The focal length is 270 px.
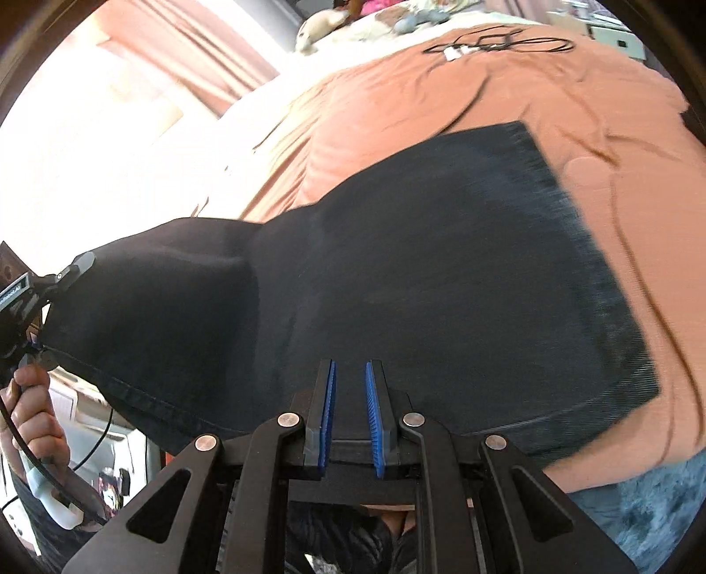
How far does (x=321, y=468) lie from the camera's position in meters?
0.066

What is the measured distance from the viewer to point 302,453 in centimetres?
6.9

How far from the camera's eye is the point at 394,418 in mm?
80

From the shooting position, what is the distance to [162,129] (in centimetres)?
113.2

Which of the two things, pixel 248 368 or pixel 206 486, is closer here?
pixel 206 486

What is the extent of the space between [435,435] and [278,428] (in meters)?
0.045

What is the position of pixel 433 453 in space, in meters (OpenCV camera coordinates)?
(0.022, 0.041, 0.065)

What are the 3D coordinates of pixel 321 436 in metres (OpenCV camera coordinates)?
(-0.008, 0.039, 0.074)

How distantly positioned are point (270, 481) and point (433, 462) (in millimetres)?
41

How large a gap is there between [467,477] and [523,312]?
0.117 meters

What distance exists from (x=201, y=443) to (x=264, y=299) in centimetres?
19.4

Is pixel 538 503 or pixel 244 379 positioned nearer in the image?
pixel 538 503

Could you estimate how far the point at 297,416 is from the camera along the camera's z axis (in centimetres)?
7.9

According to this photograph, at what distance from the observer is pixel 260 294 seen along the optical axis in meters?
0.254

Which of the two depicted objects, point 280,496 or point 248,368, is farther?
point 248,368

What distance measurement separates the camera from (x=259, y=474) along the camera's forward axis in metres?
0.056

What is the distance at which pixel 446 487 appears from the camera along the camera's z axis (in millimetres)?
52
